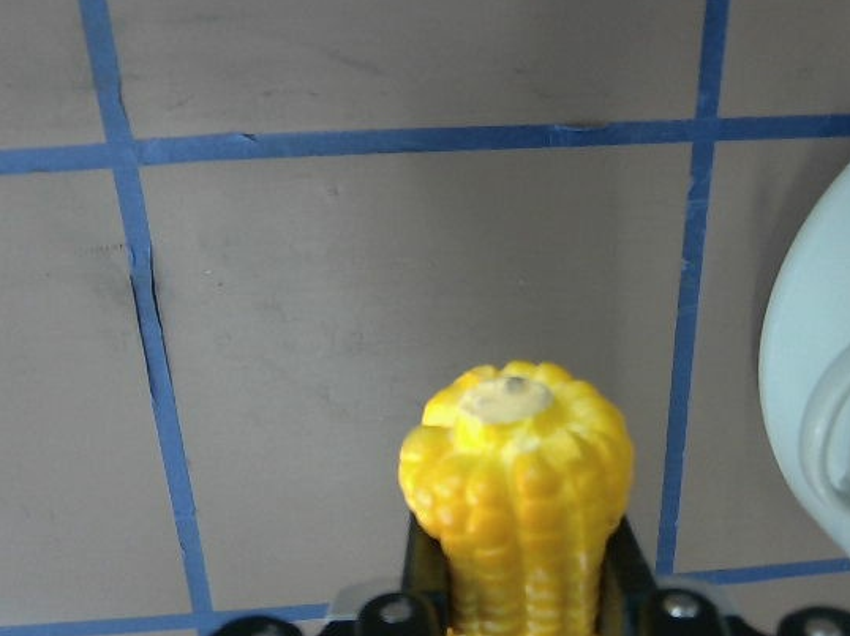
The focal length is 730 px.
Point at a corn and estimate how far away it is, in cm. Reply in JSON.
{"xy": [514, 471], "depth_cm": 12.6}
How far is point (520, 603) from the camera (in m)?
0.130
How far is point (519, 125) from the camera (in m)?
0.302
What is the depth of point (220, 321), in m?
0.319
